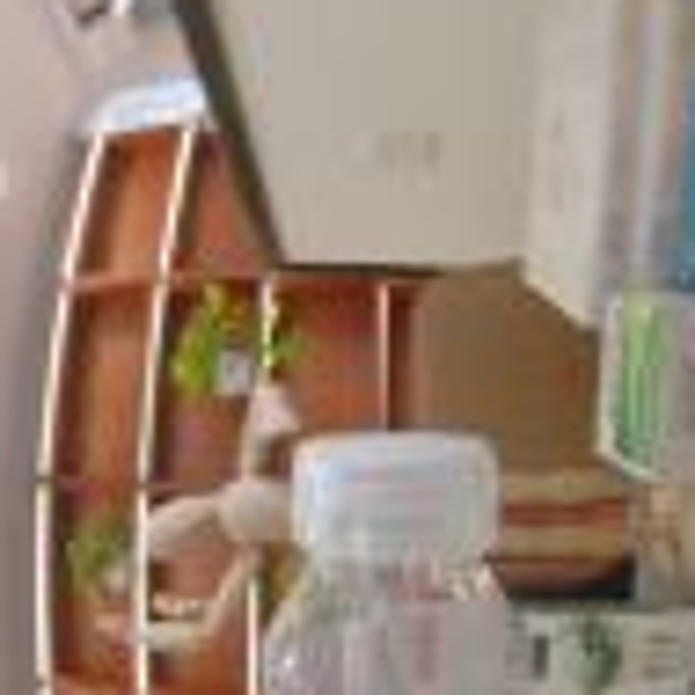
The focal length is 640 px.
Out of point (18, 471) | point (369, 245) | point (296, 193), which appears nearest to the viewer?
point (296, 193)

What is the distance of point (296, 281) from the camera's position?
247.3 cm

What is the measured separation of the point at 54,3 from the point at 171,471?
212.8cm

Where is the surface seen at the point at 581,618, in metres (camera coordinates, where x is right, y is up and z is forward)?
(0.130, -0.146, 0.313)

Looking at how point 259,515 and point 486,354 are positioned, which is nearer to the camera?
point 259,515

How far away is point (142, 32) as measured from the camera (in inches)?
108.67

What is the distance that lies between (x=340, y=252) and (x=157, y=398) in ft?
4.538

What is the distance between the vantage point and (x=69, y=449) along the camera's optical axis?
2482 millimetres

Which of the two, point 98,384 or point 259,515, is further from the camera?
point 98,384

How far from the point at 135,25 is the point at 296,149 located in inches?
97.04

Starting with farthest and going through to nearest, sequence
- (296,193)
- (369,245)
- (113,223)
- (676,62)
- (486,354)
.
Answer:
1. (113,223)
2. (369,245)
3. (296,193)
4. (486,354)
5. (676,62)

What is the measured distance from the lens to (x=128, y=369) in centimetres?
255.4

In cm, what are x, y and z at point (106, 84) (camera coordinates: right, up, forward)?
(-113.8, 130.0, 269.6)

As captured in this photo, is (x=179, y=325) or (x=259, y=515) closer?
(x=259, y=515)

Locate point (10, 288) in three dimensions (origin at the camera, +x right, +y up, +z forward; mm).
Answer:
(-1355, 297, 2333)

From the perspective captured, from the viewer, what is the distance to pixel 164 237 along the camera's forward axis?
2690mm

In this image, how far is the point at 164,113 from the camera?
35.12 inches

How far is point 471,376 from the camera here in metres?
0.987

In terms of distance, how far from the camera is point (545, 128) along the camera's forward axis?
0.441 metres

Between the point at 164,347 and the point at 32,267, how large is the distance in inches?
28.54

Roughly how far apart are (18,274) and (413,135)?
81.73 inches

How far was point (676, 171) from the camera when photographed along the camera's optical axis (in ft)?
1.055

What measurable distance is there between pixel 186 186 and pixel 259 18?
213.7cm
